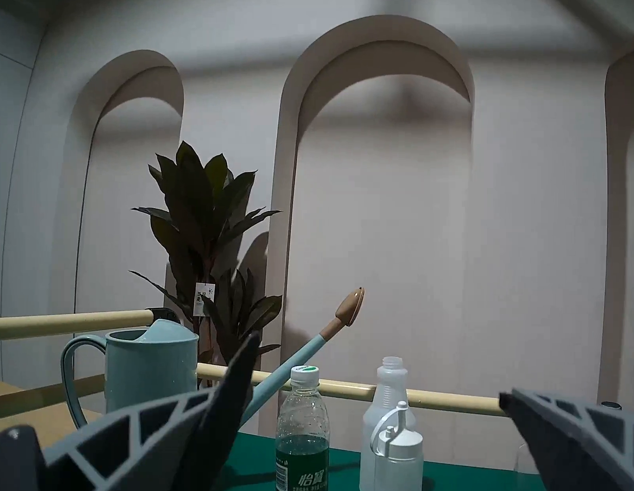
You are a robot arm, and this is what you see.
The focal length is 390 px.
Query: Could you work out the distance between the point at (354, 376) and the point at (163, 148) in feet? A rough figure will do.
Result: 5 feet
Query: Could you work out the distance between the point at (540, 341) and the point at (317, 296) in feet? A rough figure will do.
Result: 3 feet
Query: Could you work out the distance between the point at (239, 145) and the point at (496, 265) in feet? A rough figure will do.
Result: 4 feet
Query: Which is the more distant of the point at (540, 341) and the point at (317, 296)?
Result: the point at (317, 296)
